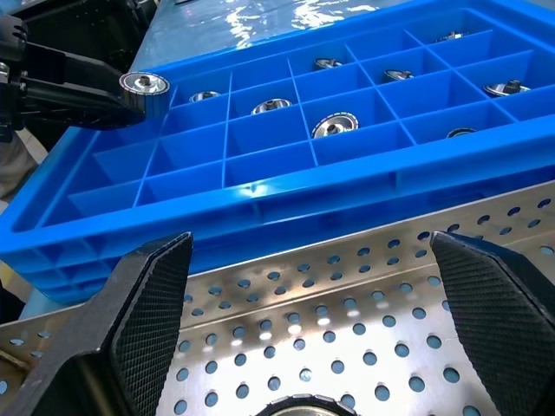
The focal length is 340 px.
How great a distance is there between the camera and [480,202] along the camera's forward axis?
0.488 feet

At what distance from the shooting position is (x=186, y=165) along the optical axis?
0.256 m

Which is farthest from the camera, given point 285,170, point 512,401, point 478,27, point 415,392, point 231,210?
point 478,27

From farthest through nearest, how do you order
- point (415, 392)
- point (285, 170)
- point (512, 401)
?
point (285, 170), point (415, 392), point (512, 401)

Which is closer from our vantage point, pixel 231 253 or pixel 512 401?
pixel 512 401

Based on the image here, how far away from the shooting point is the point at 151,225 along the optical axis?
16.3 centimetres

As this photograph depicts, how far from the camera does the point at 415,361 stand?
145 millimetres

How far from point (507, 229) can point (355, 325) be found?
0.086 metres

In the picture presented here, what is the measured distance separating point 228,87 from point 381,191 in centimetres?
20.1

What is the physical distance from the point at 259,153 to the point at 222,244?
0.061 metres

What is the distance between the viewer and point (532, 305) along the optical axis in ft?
0.209

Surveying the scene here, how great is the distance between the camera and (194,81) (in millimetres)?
306

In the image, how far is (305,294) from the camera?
6.98 inches

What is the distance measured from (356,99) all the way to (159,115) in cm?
14.0

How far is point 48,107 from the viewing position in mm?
201

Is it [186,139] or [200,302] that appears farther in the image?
[186,139]

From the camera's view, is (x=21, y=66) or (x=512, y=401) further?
(x=21, y=66)

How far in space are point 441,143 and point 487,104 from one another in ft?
0.212

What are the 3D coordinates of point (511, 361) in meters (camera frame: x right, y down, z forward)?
(0.048, 0.031, 0.068)

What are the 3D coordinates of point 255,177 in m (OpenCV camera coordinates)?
(-0.010, -0.018, 0.212)

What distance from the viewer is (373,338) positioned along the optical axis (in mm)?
157

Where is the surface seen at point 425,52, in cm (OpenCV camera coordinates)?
(11.5, -11.5, 25.3)

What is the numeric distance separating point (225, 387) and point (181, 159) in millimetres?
162
